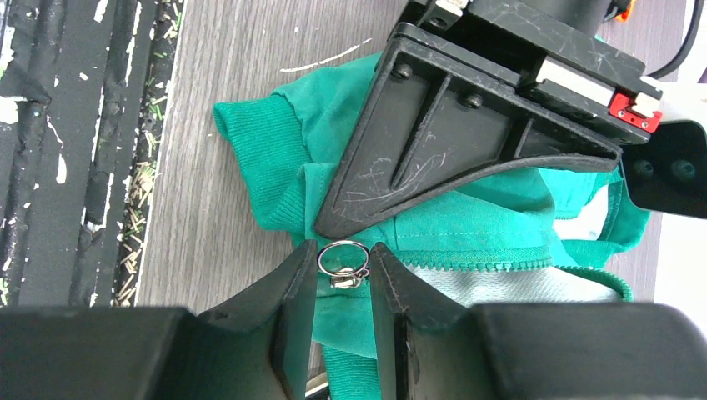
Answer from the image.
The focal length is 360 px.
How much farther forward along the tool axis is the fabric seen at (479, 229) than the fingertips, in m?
Approx. 0.006 m.

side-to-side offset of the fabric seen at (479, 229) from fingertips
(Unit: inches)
Right 2.3 in.

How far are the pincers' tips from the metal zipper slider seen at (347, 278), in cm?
Approx. 1.4 cm.

